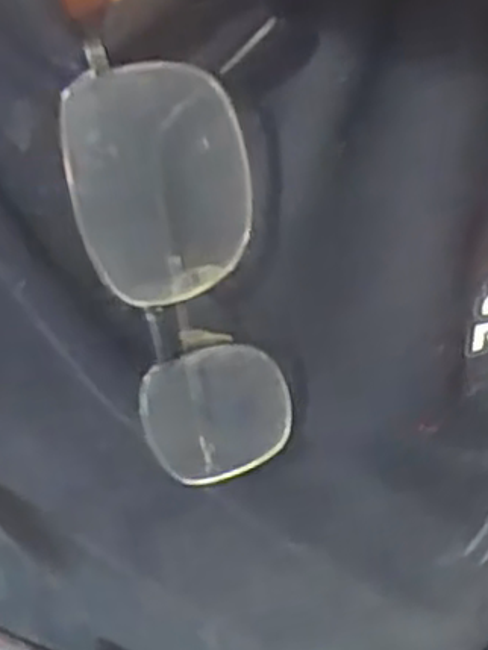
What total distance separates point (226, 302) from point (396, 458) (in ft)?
0.232

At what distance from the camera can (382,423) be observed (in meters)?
0.259

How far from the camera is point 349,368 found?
24.6cm

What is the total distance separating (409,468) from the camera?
0.914 ft

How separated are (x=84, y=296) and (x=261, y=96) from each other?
6.5 centimetres

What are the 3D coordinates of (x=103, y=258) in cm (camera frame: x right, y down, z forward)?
(-2.9, -1.3, 21.1)

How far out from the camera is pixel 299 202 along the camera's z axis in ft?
0.720

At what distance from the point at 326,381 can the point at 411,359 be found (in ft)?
0.072

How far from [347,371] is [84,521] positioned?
0.120 m

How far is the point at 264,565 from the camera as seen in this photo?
32.3cm

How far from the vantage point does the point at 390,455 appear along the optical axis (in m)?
0.271

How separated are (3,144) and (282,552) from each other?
16.1cm

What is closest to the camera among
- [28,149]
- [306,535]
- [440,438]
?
[28,149]

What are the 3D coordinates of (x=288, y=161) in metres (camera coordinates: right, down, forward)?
(0.009, -0.034, 0.215)

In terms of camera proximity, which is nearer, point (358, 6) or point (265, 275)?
point (358, 6)

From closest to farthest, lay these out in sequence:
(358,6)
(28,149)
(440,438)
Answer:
(358,6) < (28,149) < (440,438)

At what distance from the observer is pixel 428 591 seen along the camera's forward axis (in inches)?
13.45

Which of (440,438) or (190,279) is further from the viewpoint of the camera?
(440,438)

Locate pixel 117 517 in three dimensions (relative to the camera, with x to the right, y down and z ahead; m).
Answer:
(-0.040, 0.061, 0.312)

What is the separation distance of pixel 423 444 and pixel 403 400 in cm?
2.4

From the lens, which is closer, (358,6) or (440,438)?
(358,6)

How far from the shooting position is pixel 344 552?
1.030ft

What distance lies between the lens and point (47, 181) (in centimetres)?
22.3
